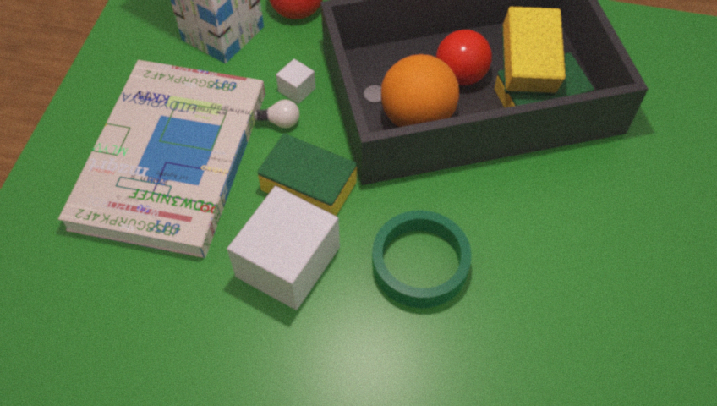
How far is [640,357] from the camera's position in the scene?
0.69m

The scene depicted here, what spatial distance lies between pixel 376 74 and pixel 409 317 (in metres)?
0.30

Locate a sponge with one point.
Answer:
[309,173]

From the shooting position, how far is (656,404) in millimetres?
666

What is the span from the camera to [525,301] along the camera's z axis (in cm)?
71.9

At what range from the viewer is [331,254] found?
0.73 metres

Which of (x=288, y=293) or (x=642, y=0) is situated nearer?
(x=288, y=293)

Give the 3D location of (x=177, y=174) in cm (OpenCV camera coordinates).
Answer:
(-18.6, -2.9, 77.1)

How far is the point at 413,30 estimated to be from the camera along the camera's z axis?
2.916ft

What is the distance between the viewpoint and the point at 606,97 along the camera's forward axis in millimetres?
759

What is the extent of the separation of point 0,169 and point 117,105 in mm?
1154

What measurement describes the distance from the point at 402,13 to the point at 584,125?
0.24 meters

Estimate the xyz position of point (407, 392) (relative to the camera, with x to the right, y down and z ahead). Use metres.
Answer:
(0.044, 0.170, 0.672)

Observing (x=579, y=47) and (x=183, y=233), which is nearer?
(x=183, y=233)

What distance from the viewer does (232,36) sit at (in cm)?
86.7

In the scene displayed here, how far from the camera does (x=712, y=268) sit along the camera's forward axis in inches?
29.05

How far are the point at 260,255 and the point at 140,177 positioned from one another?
0.18m

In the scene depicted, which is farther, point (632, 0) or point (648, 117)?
point (632, 0)
